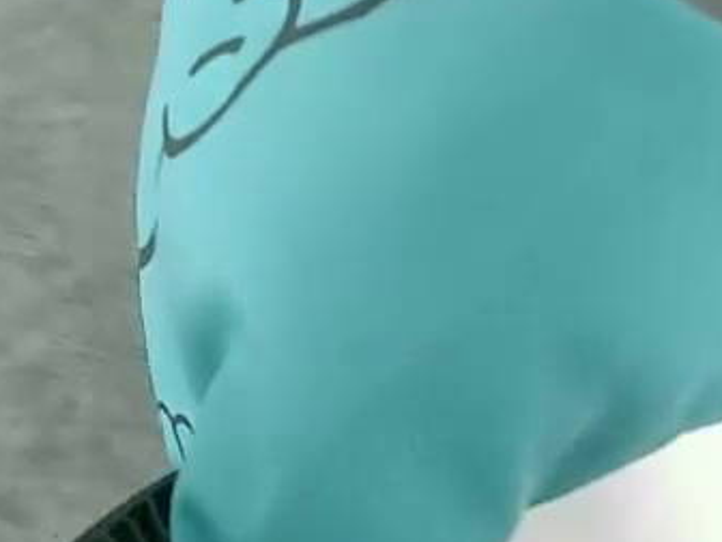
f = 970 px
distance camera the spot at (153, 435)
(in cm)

~30.0 cm

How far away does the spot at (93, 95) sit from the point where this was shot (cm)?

~32.0 cm

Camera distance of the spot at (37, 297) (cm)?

~30.9 cm

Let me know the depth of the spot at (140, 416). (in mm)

~302 mm

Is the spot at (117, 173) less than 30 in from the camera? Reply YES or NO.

YES

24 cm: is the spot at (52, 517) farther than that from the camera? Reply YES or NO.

YES

